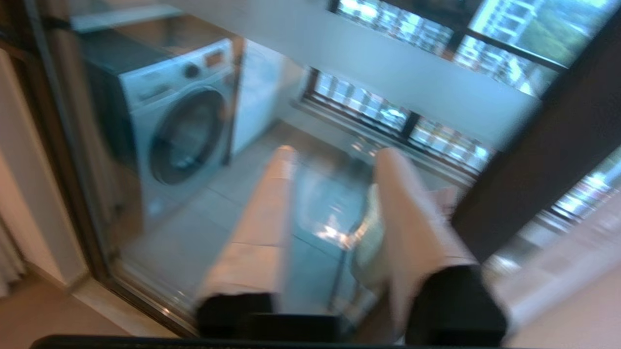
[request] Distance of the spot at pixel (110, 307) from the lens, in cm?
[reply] Its depth is about 126.5 centimeters.
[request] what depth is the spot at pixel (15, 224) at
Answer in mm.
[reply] 1022 millimeters.
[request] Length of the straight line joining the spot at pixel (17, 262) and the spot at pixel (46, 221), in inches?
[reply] Straight line: 15.7 inches.
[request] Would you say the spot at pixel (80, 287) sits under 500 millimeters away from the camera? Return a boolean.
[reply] false
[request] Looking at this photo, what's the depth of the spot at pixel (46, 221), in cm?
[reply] 99.7 centimeters or so.
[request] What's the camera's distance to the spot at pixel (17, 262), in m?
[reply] 1.202 meters, roughly.
